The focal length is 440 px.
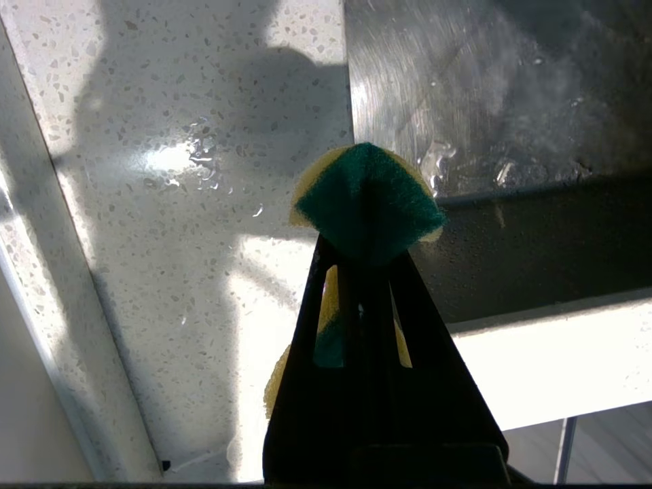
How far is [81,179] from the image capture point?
225mm

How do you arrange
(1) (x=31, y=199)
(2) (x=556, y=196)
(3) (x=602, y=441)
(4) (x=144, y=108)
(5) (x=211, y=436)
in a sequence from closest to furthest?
(1) (x=31, y=199)
(4) (x=144, y=108)
(5) (x=211, y=436)
(2) (x=556, y=196)
(3) (x=602, y=441)

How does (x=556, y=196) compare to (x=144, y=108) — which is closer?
(x=144, y=108)

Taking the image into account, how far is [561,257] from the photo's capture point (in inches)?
15.14

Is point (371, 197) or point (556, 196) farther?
point (556, 196)

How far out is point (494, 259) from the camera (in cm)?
39.6

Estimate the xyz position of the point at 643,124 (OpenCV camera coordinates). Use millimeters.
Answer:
(351, -133, 495)

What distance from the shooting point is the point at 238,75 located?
21.9 cm

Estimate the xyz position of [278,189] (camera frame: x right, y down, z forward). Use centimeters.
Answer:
(-2.6, -3.0, 24.2)

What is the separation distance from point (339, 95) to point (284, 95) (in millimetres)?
28

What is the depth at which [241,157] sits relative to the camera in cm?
23.3

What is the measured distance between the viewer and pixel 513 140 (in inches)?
19.02

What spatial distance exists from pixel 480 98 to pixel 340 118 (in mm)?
289

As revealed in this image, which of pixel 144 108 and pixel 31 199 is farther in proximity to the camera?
pixel 144 108

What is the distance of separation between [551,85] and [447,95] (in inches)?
4.52

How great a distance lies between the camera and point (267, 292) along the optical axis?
26.5 cm

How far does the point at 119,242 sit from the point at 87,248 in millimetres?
17

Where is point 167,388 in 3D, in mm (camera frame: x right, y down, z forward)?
(-103, 93, 281)

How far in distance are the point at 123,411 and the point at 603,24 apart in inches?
21.78

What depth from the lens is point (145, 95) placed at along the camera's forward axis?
0.706 ft

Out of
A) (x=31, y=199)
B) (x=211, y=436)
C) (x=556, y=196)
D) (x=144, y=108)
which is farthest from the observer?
(x=556, y=196)

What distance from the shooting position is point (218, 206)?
9.49 inches

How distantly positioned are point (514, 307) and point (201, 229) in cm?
23.3
